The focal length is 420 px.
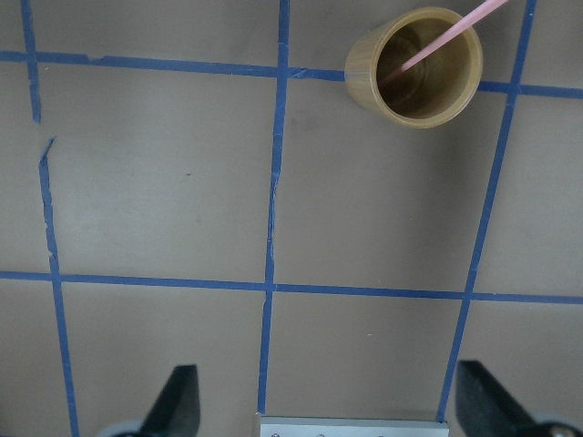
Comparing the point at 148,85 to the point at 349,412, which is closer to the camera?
the point at 148,85

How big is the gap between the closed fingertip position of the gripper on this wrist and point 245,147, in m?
0.319

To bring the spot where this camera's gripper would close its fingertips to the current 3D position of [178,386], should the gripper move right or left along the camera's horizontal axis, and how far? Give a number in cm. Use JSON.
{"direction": "left", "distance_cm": 4.6}

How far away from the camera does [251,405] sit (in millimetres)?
549

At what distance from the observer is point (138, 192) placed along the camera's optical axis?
0.456 metres

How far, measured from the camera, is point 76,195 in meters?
0.455

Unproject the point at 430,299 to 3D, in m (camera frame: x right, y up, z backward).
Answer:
(0.164, -0.096, -0.507)

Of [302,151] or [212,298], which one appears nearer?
[302,151]

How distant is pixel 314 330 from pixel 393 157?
0.226 meters

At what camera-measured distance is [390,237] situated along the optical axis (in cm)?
48.0

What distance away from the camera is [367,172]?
0.456 metres

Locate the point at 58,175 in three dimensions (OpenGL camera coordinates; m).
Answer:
(-0.248, 0.046, -0.448)

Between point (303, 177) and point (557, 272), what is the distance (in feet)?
1.059

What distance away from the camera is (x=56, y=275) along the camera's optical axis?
0.484 metres

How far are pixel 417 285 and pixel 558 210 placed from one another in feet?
0.581

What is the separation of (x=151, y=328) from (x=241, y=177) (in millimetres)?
217

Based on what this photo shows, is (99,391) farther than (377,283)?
Yes

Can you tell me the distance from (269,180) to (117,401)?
35.2cm

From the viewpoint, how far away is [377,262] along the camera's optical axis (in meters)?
0.489

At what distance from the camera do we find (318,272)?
1.613 feet

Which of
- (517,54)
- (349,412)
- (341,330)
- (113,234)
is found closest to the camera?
(517,54)

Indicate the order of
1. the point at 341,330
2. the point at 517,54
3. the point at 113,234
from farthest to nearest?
the point at 341,330 → the point at 113,234 → the point at 517,54

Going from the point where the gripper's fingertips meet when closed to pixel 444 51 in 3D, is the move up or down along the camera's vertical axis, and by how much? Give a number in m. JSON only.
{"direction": "up", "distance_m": 0.196}

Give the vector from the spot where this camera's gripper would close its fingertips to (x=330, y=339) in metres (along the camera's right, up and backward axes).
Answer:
(0.033, -0.090, -0.360)

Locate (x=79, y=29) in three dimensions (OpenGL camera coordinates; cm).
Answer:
(-20.4, 18.1, -40.4)

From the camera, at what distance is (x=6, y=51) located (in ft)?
1.339

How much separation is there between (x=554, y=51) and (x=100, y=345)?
0.598 m
